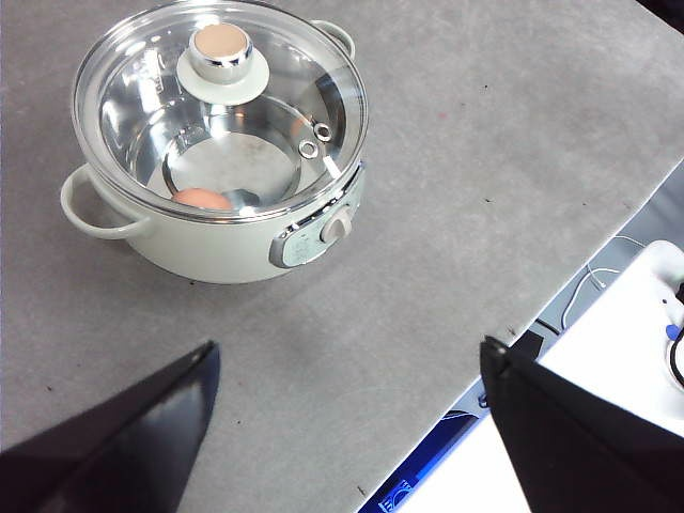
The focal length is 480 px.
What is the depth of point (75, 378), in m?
0.42
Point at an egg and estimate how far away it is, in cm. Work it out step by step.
Pixel: (203, 198)
Edge pixels: (175, 194), (227, 201)
Size in pixels = sqrt((227 - 175)^2 + (201 - 194)^2) = 52 px
Physical size ≈ 4.4 cm
Depth = focal length * physical size / size in pixels = 480 * 4.4 / 52 = 40.6 cm
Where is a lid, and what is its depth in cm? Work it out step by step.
Pixel: (238, 80)
Edge pixels: (73, 111), (366, 111)
Size in pixels = 366 - 73 = 293 px
Physical size ≈ 23.7 cm
Depth = focal length * physical size / size in pixels = 480 * 23.7 / 293 = 38.8 cm
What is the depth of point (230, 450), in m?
0.42
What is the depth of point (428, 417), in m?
0.45
